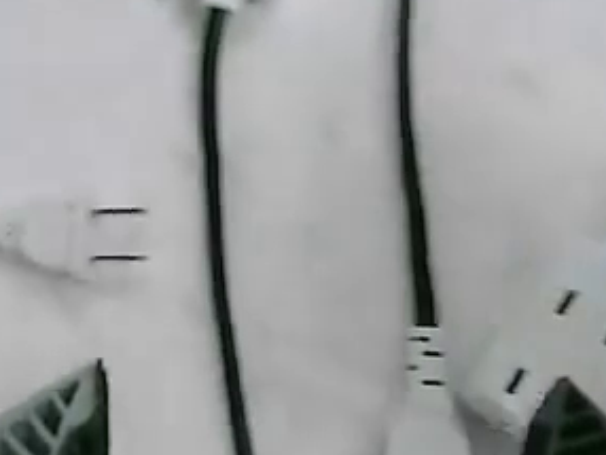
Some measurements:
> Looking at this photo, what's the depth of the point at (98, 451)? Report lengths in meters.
0.115 meters
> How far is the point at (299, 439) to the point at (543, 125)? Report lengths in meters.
0.103 meters
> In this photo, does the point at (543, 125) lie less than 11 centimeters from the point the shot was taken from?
no
